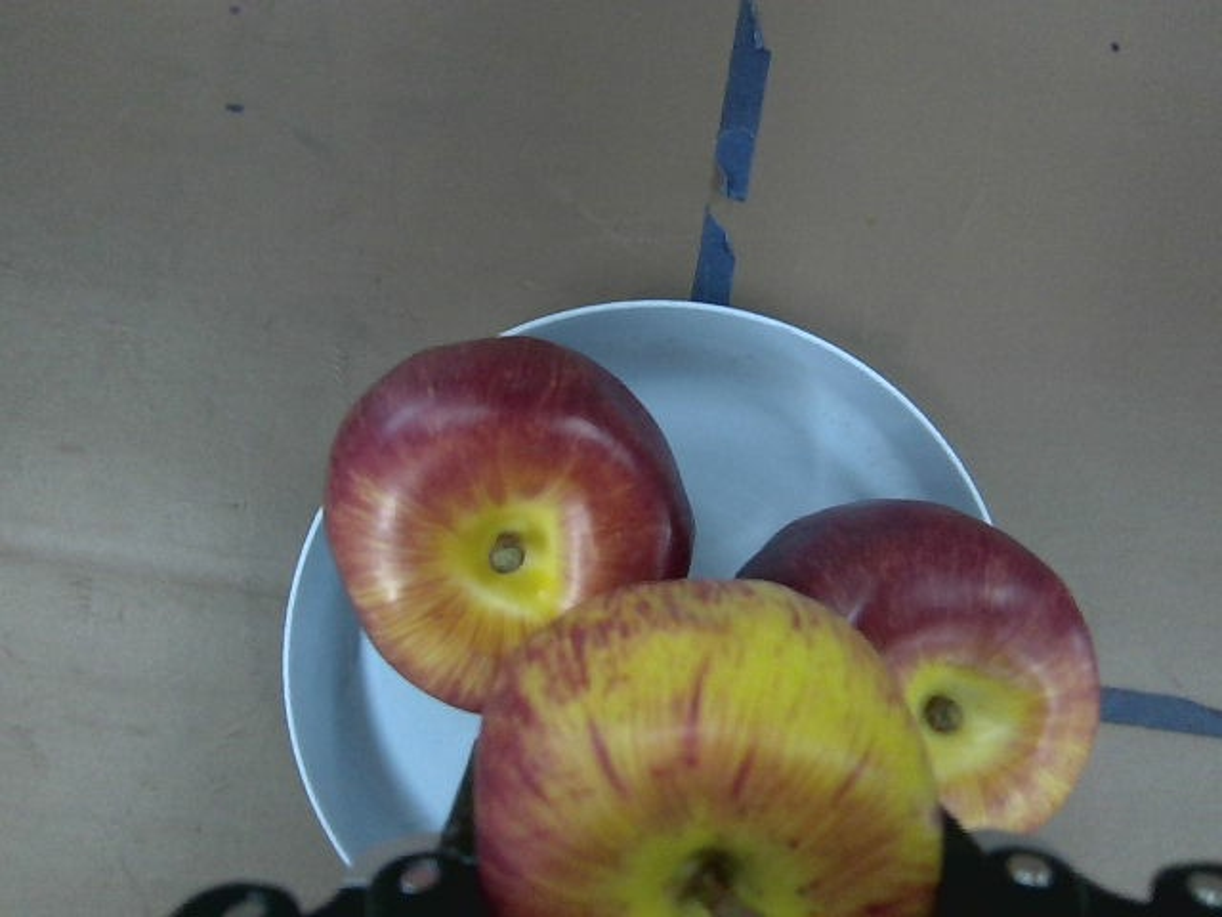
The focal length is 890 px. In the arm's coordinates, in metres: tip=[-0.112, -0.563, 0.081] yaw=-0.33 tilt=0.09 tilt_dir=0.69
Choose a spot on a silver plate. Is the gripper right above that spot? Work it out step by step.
Silver plate: pixel (783, 428)
Spot straight below the gripper: (680, 778)
Gap right in the picture ≈ 0.036 m
Gap up in the picture ≈ 0.062 m
Picture right, in the arm's axes = (cos(yaw), sin(yaw)) = (cos(-0.33), sin(-0.33)) = (0.946, -0.324)
Picture up, in the arm's axes = (-sin(yaw), cos(yaw)) = (0.324, 0.946)
Move = gap right * picture right + gap up * picture up = 0.036 * (0.946, -0.324) + 0.062 * (0.324, 0.946) = (0.054, 0.047) m
New position = tip + move = (-0.112, -0.563) + (0.054, 0.047) = (-0.058, -0.516) m
Length of the move = sqrt(0.054^2 + 0.047^2) = 0.072 m
Lined up (within 0.02 m)? 0.072 >= 0.02, so no
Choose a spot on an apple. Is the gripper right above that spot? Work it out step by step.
Apple: pixel (982, 635)
Spot straight below the gripper: (680, 778)
Gap right in the picture ≈ 0.060 m
Gap up in the picture ≈ 0.022 m
Picture right, in the arm's axes = (cos(yaw), sin(yaw)) = (cos(-0.33), sin(-0.33)) = (0.946, -0.324)
Picture up, in the arm's axes = (-sin(yaw), cos(yaw)) = (0.324, 0.946)
Move = gap right * picture right + gap up * picture up = 0.060 * (0.946, -0.324) + 0.022 * (0.324, 0.946) = (0.064, 0.001) m
New position = tip + move = (-0.112, -0.563) + (0.064, 0.001) = (-0.048, -0.562) m
Length of the move = sqrt(0.064^2 + 0.001^2) = 0.064 m
Lined up (within 0.02 m)? 0.064 >= 0.02, so no
